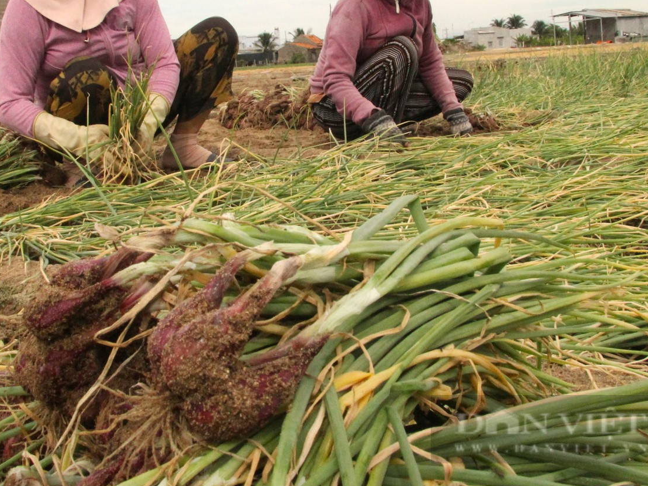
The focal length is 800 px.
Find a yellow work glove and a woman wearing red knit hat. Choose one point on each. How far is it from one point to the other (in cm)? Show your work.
Yellow work glove: at (68, 134), depth ≈ 220.2 cm
Woman wearing red knit hat: at (97, 30), depth ≈ 237.9 cm
Gap across the image ≈ 31.2 cm
Depth gap = 237.9 - 220.2 = 17.7 cm
Straight-line distance = sqrt(gap across the image^2 + depth gap^2) = sqrt(31.2^2 + 17.7^2) = 35.9 cm
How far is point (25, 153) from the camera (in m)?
2.382
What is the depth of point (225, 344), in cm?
89.1
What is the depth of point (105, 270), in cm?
99.6
